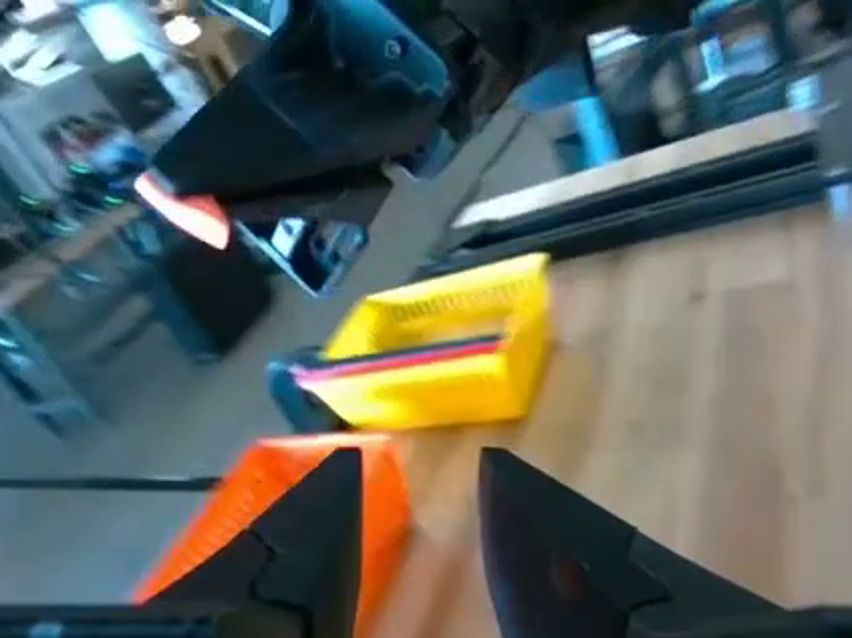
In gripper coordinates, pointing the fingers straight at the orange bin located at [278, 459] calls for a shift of 2.7 inches left and 5.5 inches down.
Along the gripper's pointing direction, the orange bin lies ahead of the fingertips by 10.6 inches.
